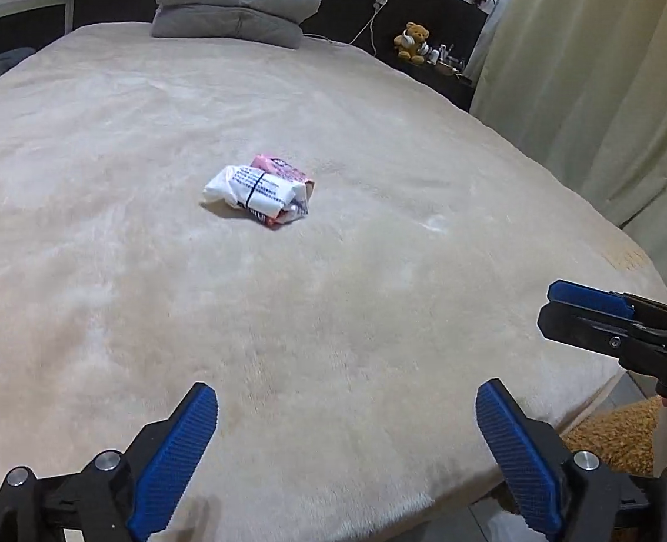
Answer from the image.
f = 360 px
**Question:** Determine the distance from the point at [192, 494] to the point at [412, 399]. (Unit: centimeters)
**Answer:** About 15.0 cm

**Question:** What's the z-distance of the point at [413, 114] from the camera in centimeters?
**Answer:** About 76.6 cm

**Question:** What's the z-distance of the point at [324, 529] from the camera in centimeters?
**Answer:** About 16.3 cm

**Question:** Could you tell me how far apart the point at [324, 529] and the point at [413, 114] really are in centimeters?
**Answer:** About 80.6 cm

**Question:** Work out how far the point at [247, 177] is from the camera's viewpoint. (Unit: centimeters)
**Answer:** About 29.2 cm

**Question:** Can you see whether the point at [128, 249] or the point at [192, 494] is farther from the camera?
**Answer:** The point at [128, 249]

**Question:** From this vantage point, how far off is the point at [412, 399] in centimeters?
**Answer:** About 22.7 cm

